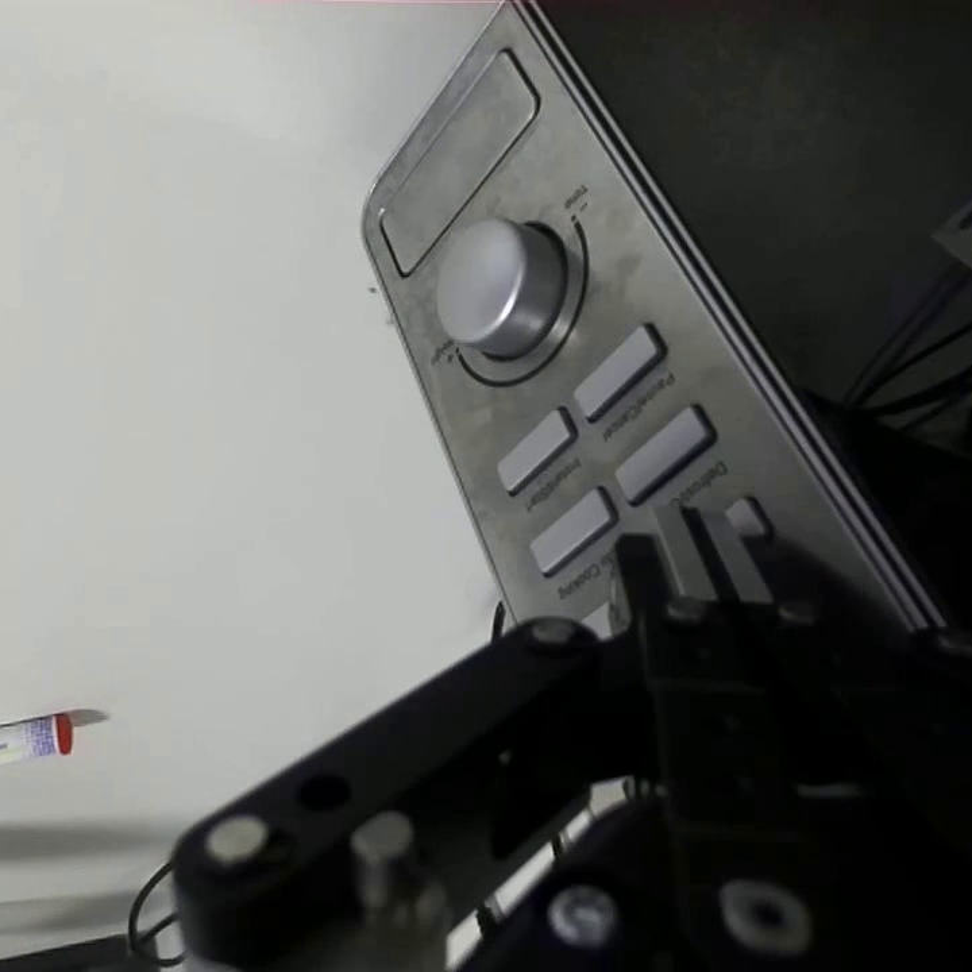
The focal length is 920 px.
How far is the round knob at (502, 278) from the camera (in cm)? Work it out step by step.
Real size ≈ 3.0 cm
Edges: (481, 354), (518, 223)
Size in the image = √((518 - 481)² + (354 - 223)²) = 136 px
Distance = focal length × real size / size in the image = 920 × 3.0 / 136 = 20.3 cm
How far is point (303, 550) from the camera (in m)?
0.45
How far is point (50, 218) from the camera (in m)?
0.26
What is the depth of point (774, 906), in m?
0.07
